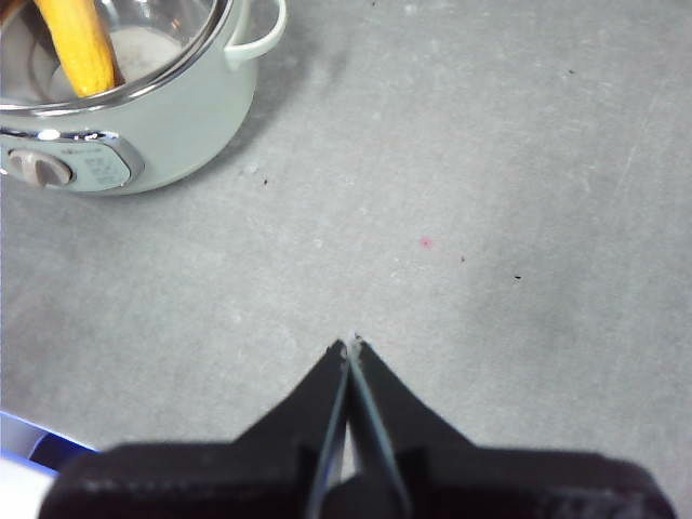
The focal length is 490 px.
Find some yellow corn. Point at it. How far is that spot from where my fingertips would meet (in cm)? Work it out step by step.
Where the fingertips would meet: at (358, 374), depth ≈ 12.3 cm
Yellow corn: at (80, 38), depth ≈ 36.5 cm
Ahead = object depth − fingertip depth = 36.5 − 12.3 = 24.2 cm
Right of the fingertips ≈ -20.6 cm
Down from the fingertips ≈ -19.4 cm
Straight-line distance = √(ahead² + right² + down²) = √(24.2² + (-20.6)² + (-19.4)²) = 37.2 cm
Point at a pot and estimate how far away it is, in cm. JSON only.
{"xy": [133, 137], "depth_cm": 34.8}
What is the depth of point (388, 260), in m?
0.447
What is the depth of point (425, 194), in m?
0.471
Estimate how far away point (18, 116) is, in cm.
31.0
